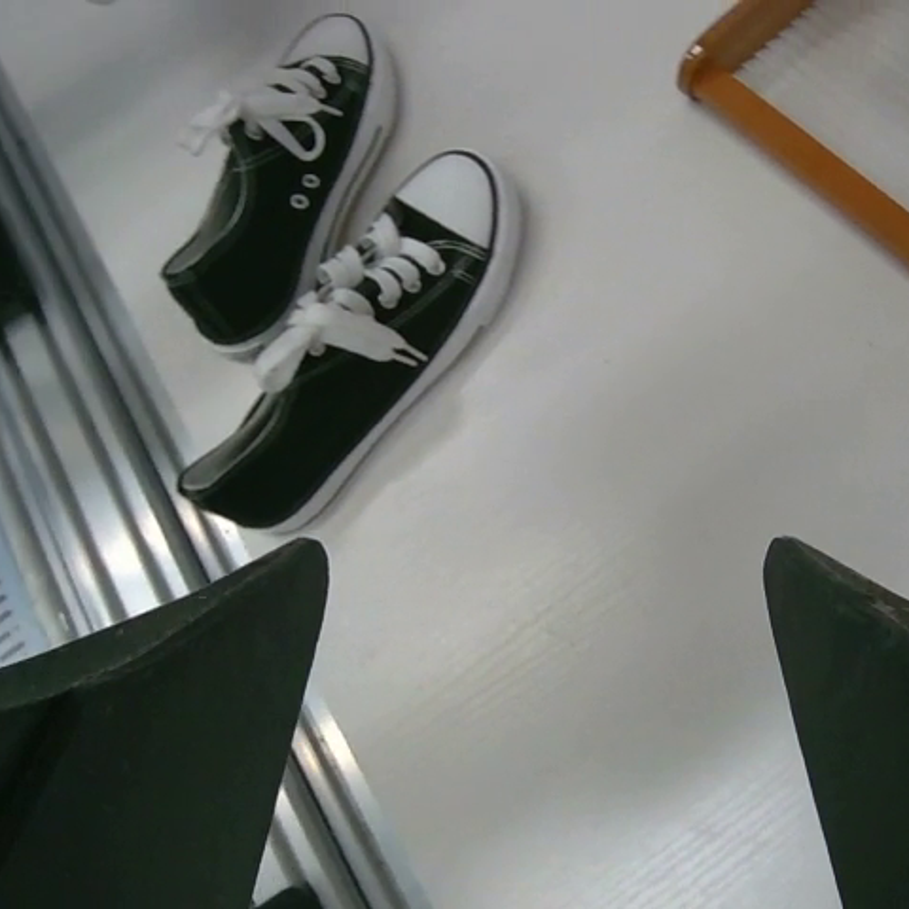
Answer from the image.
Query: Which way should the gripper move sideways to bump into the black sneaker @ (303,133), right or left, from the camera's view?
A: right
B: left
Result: B
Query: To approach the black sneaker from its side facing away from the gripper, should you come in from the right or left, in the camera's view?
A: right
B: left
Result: B
